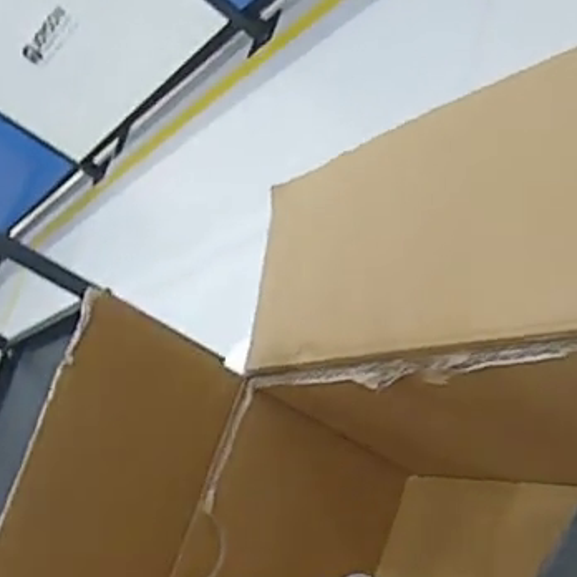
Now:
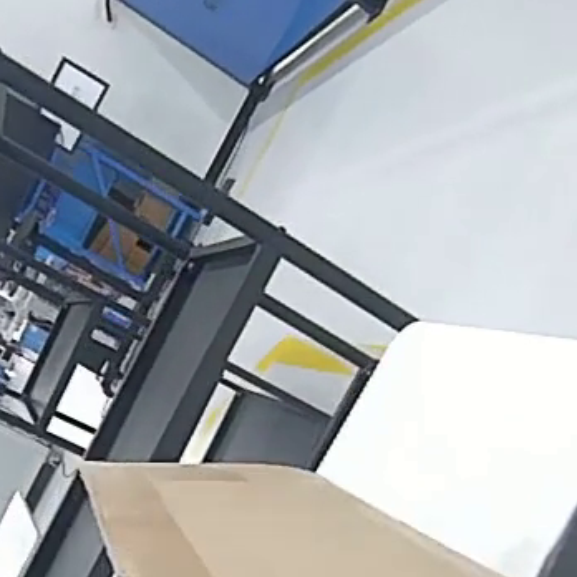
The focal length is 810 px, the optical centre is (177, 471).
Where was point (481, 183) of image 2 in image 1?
[228, 294]
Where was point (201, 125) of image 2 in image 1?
out of view
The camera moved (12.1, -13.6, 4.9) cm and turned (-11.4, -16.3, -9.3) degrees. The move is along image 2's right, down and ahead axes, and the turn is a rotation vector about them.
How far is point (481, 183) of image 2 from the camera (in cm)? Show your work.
Match in image 1: (228, 294)
Lens distortion: too large to triangulate
Estimated depth ~ 201.1 cm
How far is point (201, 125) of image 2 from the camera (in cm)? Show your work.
Match in image 1: out of view, so can't triangulate
Estimated depth ~ 376.4 cm
